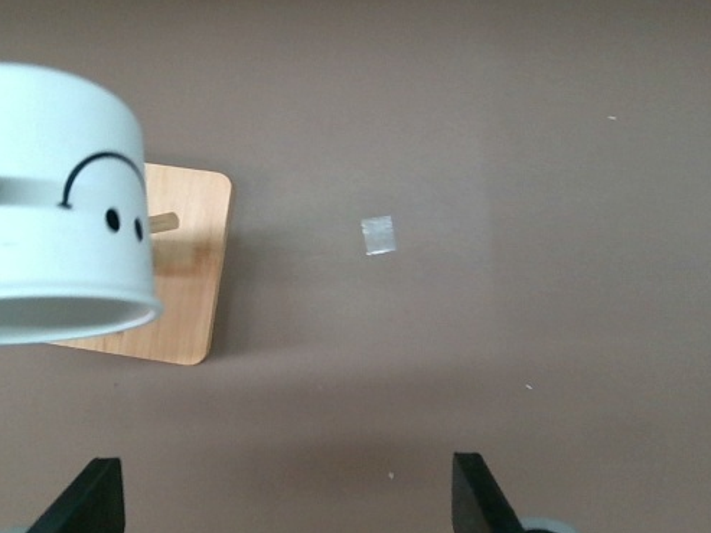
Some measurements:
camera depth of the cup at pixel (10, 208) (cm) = 16.1
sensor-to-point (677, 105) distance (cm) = 47.5
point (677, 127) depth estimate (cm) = 47.4
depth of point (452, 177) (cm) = 47.0
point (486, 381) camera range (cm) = 46.2
